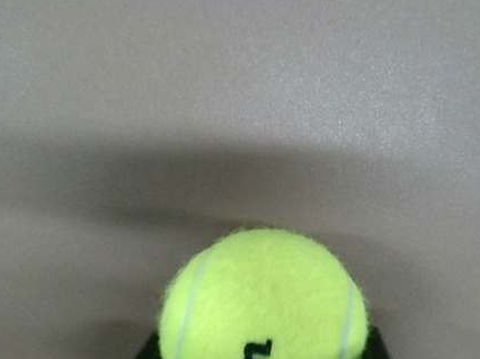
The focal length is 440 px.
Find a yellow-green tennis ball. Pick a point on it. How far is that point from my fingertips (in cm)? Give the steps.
Where the fingertips would meet: at (267, 350), depth ≈ 16.4 cm
Yellow-green tennis ball: at (264, 324), depth ≈ 12.1 cm
Forward = object depth - fingertip depth = 12.1 - 16.4 = -4.3 cm
Right of the fingertips ≈ 0.2 cm
Down from the fingertips ≈ -2.3 cm
Straight-line distance = sqrt(forward^2 + right^2 + down^2) = sqrt((-4.3)^2 + 0.2^2 + (-2.3)^2) = 4.9 cm
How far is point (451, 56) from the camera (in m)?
0.154
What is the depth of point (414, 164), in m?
0.158
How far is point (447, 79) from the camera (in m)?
0.155
